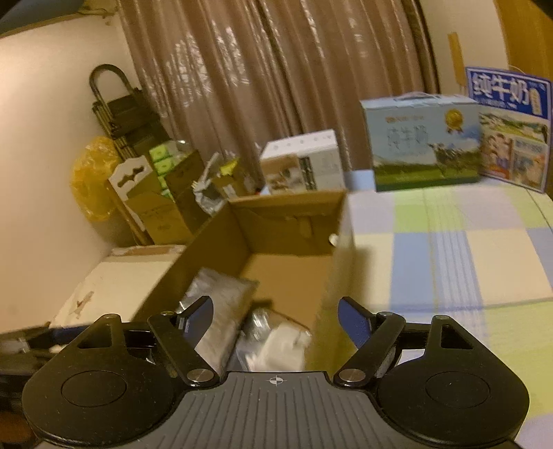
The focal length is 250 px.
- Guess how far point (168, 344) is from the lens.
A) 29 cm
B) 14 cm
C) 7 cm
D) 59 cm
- C) 7 cm
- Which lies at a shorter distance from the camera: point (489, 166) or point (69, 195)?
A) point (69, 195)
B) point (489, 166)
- B) point (489, 166)
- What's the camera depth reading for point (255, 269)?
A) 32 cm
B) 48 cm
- B) 48 cm
